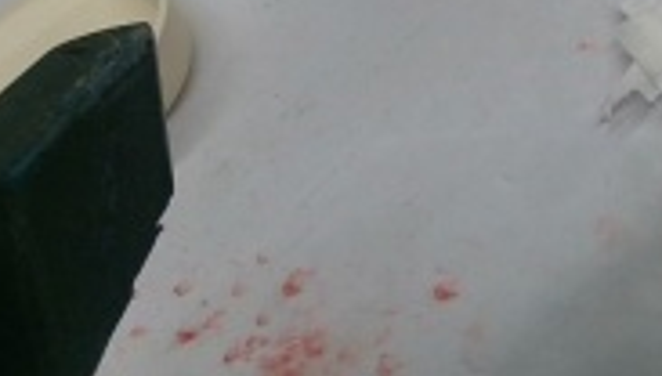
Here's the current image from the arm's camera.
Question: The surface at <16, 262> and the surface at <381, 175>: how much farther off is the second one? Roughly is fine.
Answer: 96mm

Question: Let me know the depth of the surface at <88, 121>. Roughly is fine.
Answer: 88mm

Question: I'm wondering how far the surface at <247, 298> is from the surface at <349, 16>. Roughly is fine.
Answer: 81mm

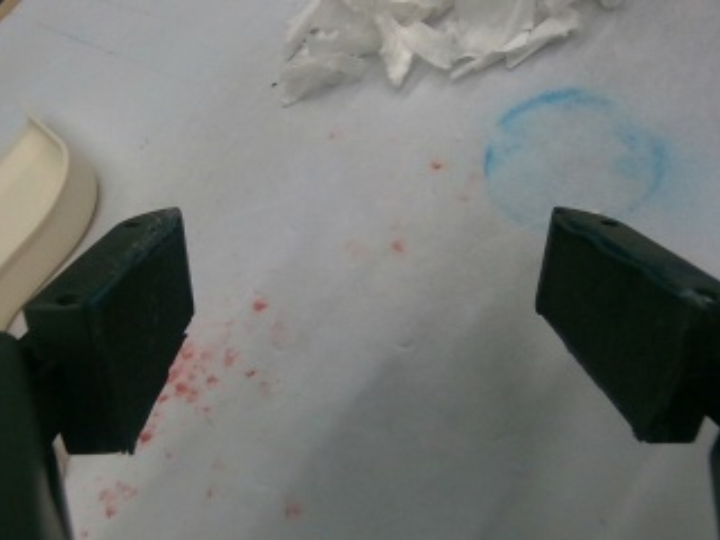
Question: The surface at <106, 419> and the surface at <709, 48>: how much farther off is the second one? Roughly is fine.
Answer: 63mm

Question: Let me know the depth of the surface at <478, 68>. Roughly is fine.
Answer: 162mm

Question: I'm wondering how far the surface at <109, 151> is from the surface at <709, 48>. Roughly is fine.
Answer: 221mm

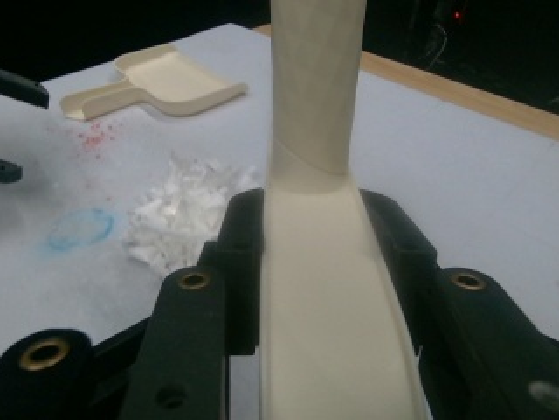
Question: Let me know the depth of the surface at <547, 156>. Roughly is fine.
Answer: 355mm

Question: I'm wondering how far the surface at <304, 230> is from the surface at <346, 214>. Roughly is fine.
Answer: 12mm

